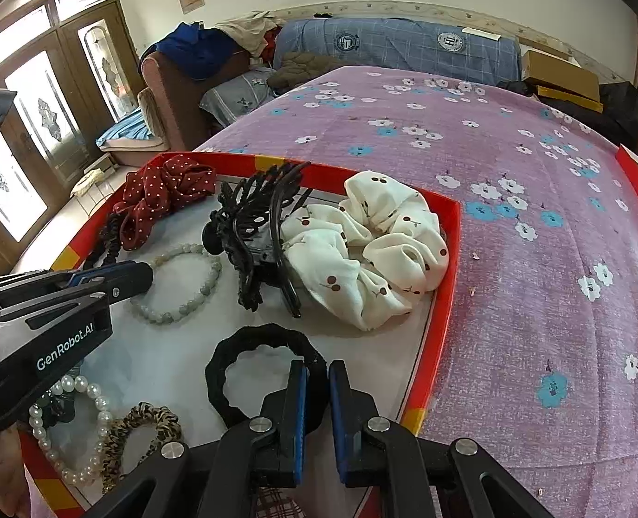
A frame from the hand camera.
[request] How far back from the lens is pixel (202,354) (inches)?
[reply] 5.2 in
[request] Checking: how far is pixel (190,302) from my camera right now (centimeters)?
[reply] 14.9 cm
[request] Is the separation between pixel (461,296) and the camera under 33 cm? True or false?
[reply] True
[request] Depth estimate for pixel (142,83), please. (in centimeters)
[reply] 247.8 cm
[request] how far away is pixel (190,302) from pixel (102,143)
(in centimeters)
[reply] 296.5 cm
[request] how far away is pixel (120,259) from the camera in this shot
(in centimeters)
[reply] 17.9 cm
